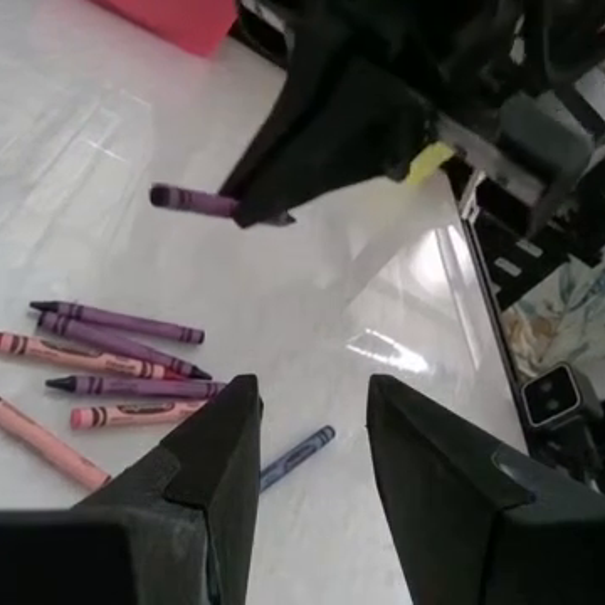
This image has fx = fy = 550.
1. To hold on to the purple crayon seen at x=54, y=321 with a single half-width crop, which side should I cut away, right or left?
A) left
B) right
B
2. Would pushing the blue crayon seen at x=289, y=461 toward the purple crayon seen at x=54, y=321 send it rightward in this image?
A) no
B) yes
A
3. With pixel rows counted downward from the top edge, which has the larger row number, the blue crayon seen at x=289, y=461 or the purple crayon seen at x=54, y=321?
A) the blue crayon
B) the purple crayon
A
